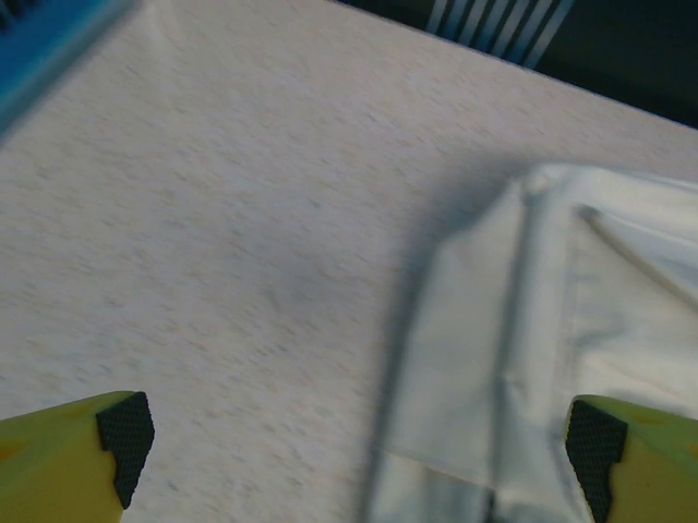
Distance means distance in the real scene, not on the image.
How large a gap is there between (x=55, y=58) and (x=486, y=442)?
424 millimetres

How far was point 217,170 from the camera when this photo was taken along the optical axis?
315 millimetres

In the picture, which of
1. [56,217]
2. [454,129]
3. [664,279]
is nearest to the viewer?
[664,279]

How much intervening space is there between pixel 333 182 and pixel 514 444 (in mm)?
213

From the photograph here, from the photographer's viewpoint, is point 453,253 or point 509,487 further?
point 453,253

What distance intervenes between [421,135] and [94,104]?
0.263 meters

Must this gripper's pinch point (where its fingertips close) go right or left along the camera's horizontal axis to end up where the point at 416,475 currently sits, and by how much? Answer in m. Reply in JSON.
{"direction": "right", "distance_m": 0.033}

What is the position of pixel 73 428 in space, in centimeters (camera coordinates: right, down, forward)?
(-4.8, 2.9, 7.3)

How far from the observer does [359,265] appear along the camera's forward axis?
0.968 ft

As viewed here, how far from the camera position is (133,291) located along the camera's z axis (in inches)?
10.34

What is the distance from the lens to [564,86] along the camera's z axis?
426 mm

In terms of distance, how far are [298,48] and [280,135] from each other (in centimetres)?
11.0

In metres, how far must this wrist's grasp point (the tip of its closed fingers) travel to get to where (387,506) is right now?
0.151

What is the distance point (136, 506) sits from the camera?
8.33 inches

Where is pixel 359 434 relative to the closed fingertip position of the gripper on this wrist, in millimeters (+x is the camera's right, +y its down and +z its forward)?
(5, 66, 151)

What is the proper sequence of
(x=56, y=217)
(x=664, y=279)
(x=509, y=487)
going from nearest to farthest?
1. (x=509, y=487)
2. (x=664, y=279)
3. (x=56, y=217)

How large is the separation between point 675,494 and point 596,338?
0.179 m

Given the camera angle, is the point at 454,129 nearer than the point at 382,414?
No

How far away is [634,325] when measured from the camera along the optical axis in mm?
226

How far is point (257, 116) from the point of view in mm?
345

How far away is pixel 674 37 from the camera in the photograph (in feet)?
1.282

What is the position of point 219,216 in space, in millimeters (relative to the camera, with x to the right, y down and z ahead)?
(-90, -31, 297)

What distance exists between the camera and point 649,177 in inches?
10.54

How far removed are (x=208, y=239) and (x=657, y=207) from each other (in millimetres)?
291

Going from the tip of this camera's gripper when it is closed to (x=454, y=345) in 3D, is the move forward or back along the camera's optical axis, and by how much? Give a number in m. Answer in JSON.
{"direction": "forward", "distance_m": 0.147}

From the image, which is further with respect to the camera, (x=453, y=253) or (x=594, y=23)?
(x=594, y=23)

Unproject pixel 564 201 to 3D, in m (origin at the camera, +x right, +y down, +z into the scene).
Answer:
(0.130, -0.036, 0.254)
